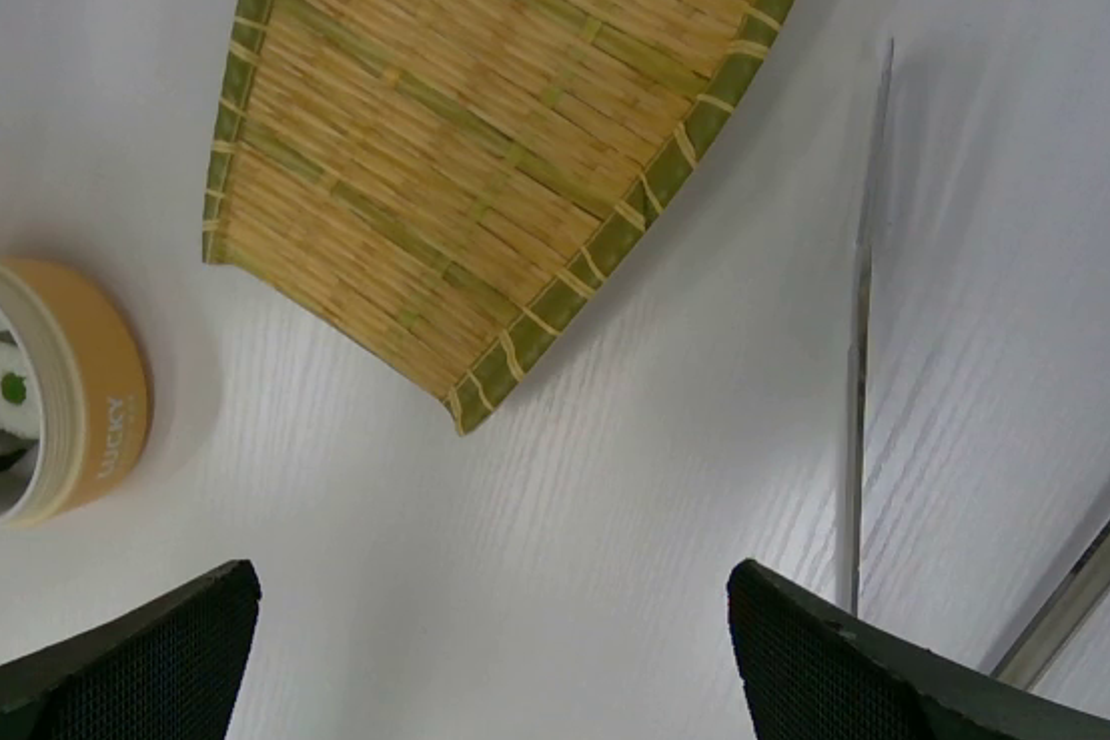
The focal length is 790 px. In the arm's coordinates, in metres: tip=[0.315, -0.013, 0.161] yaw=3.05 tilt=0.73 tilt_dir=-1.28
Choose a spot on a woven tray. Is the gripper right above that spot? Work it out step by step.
Woven tray: pixel (441, 161)
Spot straight below the gripper: (621, 444)
Offset right in the image ≈ -0.063 m
Offset up in the image ≈ 0.100 m
Image right, in the arm's axes = (cos(yaw), sin(yaw)) = (cos(3.05), sin(3.05)) = (-0.996, 0.091)
Image up, in the arm's axes = (-sin(yaw), cos(yaw)) = (-0.091, -0.996)
Move = offset right × image right + offset up × image up = -0.063 × (-0.996, 0.091) + 0.100 × (-0.091, -0.996) = (0.054, -0.105) m
Target = tip + move = (0.315, -0.013) + (0.054, -0.105) = (0.369, -0.118) m
Length of the move = √(0.054² + (-0.105)²) = 0.118 m
Lined up (within 0.02 m)? 0.118 ≥ 0.02, so no
